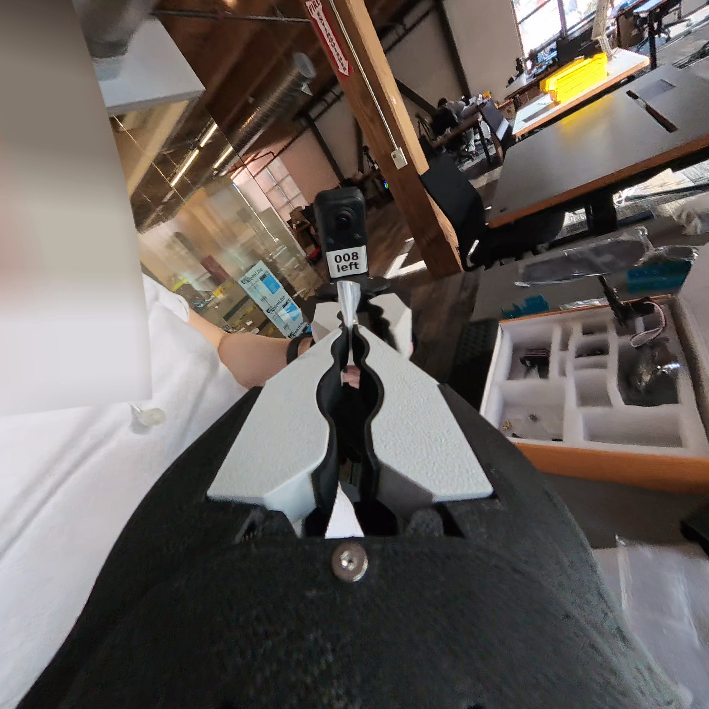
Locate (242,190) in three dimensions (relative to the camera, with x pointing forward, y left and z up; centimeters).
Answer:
(292.2, 110.1, 161.2)

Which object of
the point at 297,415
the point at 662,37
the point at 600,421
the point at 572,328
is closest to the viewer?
the point at 297,415

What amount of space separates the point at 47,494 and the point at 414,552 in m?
0.26

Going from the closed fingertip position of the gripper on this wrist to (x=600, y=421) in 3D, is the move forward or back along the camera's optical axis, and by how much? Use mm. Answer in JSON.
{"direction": "forward", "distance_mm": 318}

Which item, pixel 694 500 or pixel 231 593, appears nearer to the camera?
pixel 231 593

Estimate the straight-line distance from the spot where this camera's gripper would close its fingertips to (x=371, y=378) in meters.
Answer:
0.06

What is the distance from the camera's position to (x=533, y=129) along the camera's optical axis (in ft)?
7.32

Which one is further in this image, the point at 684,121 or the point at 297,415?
the point at 684,121

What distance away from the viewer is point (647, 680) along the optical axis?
4.1 centimetres

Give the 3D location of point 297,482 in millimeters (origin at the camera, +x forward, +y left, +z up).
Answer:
(67, 13, -29)

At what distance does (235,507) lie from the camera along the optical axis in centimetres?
6.2

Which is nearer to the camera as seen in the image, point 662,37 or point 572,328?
point 572,328

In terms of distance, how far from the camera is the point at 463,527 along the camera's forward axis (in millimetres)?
59

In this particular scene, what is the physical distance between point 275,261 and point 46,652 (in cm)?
321.8

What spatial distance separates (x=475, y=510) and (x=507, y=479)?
0.01 meters

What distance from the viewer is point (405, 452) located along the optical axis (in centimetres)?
7.4

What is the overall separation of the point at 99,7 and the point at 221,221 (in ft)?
4.28

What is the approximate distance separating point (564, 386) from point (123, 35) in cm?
307.2

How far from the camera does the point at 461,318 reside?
7.253 ft

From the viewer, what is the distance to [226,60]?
13.378 feet

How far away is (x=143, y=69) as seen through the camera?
218.4 cm

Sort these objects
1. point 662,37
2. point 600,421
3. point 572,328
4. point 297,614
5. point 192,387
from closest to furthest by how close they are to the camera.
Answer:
1. point 297,614
2. point 192,387
3. point 600,421
4. point 572,328
5. point 662,37

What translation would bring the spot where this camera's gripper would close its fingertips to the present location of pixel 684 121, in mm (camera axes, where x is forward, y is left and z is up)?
(866, -1133, 786)

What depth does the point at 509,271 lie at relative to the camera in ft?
3.32

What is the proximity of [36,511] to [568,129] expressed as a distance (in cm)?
240.6

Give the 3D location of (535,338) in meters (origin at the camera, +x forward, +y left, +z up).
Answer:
(0.678, -0.413, 0.037)

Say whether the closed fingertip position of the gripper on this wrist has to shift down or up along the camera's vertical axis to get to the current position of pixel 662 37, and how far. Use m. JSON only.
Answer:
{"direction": "up", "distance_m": 4.938}
